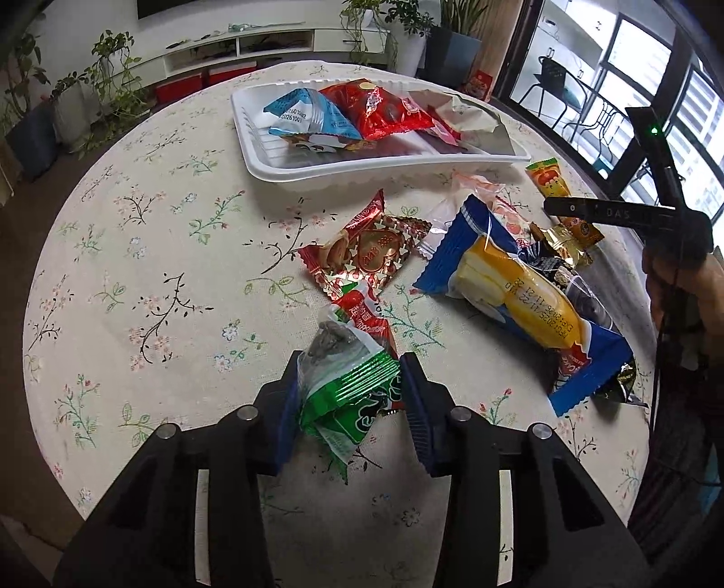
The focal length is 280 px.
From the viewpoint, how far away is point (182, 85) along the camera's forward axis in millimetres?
1229

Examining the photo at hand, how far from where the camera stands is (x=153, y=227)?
0.521 feet

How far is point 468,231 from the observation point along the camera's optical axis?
0.132 meters

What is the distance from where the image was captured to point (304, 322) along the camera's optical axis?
0.455 feet

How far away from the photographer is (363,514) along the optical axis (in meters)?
0.092

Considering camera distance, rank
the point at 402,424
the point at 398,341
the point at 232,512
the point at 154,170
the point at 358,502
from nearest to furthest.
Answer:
the point at 232,512 < the point at 358,502 < the point at 402,424 < the point at 398,341 < the point at 154,170

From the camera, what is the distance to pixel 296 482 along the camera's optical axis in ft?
0.319

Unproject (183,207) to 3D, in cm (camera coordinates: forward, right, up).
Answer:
(17.1, -12.4, 5.9)

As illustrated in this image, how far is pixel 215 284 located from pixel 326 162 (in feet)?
0.425

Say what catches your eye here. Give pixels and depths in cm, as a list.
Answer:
- blue packet (299, 116): 17.3 cm
- red heart packet (362, 258): 14.9 cm
- white tray (362, 170): 16.6 cm
- green snack packet (349, 389): 9.5 cm

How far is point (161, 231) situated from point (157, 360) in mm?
93

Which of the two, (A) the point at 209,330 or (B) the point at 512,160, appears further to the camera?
(B) the point at 512,160

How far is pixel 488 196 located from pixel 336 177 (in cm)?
11.1

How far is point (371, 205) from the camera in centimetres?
15.2

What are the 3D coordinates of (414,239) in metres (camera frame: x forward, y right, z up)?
(0.159, 0.035, 0.029)

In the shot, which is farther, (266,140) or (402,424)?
(266,140)

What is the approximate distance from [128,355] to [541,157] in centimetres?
48.5

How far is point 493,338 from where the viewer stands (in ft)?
0.474
